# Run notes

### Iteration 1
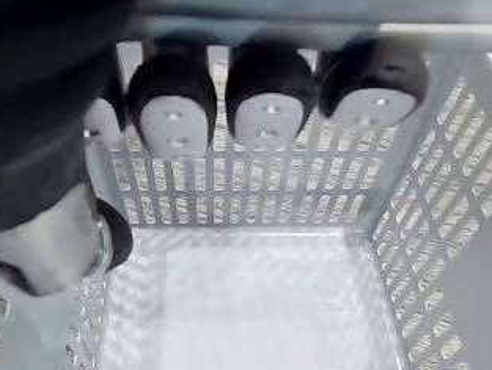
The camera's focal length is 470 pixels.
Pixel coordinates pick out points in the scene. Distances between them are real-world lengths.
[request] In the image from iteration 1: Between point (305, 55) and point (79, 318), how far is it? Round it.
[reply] 27 cm
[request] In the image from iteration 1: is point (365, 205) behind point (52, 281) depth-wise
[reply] yep

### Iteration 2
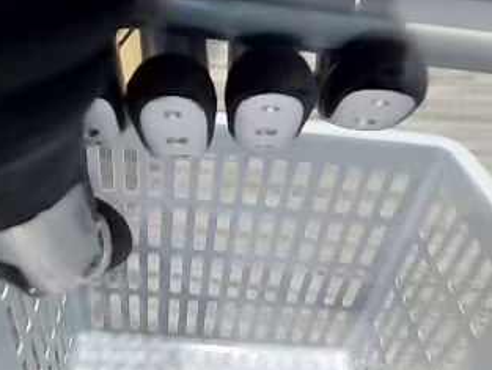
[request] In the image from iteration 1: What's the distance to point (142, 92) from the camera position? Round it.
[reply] 8 cm

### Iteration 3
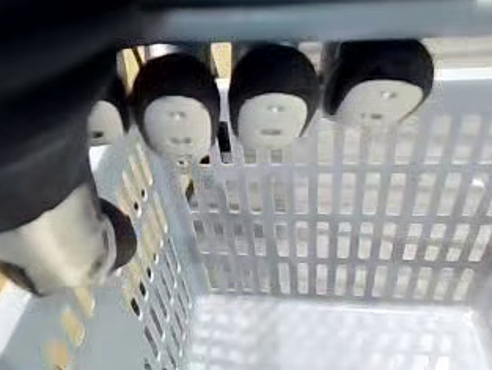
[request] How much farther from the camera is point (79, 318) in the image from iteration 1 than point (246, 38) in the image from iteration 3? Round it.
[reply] 23 cm

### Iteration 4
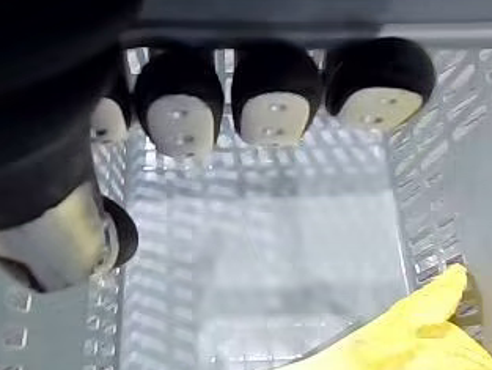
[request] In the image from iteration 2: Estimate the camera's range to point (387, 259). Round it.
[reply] 35 cm
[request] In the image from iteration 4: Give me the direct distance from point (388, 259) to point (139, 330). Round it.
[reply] 19 cm
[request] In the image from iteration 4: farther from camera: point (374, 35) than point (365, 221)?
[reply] nope
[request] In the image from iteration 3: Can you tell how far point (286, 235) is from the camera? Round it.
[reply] 36 cm
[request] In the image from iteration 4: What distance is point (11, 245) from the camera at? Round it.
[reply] 8 cm
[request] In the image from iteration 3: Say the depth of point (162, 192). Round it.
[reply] 31 cm
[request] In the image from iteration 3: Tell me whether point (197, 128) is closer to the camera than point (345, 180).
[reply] yep
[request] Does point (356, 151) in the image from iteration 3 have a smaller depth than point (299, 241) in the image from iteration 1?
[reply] yep
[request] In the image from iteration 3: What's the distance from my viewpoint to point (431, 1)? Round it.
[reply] 8 cm
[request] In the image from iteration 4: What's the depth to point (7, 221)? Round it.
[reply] 7 cm
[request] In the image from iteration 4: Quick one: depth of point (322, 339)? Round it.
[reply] 35 cm
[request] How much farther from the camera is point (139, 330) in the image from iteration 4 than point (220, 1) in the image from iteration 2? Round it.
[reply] 27 cm
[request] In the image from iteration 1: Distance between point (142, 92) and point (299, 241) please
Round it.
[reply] 34 cm
